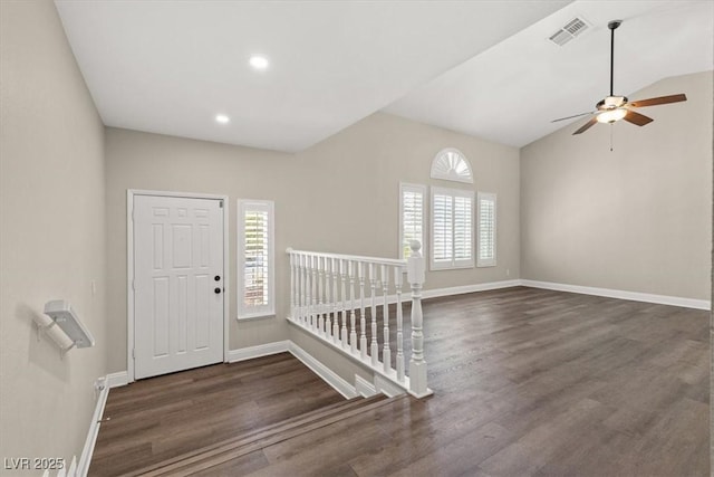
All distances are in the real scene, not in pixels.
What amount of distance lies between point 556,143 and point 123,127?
779cm

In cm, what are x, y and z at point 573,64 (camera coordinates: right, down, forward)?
(333, -267, 479)

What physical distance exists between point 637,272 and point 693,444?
5.15 m

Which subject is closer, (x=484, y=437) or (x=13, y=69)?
(x=13, y=69)

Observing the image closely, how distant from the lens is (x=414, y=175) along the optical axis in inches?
228

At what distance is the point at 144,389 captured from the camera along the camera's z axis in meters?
3.36

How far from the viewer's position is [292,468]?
167cm

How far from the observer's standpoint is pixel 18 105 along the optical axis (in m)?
1.20

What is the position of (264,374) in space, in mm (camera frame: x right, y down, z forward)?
(-1081, 1598, 3670)

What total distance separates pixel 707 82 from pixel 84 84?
8.34 meters

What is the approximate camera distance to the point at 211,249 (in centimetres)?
392

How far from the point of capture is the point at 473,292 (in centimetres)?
659

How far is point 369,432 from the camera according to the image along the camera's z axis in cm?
195

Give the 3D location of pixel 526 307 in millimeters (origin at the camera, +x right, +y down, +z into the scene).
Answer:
(2832, 1159, 5238)

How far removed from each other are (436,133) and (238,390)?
5.39m

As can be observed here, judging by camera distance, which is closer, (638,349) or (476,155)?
(638,349)

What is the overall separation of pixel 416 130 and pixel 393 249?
228cm

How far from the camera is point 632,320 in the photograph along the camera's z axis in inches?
175

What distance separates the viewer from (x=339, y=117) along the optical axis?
127 inches

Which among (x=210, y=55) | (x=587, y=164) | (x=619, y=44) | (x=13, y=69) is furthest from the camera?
(x=587, y=164)

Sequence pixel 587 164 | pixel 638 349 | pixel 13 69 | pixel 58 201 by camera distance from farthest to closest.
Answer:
pixel 587 164, pixel 638 349, pixel 58 201, pixel 13 69

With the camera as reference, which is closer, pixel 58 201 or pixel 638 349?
pixel 58 201

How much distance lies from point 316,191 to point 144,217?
2.18 meters
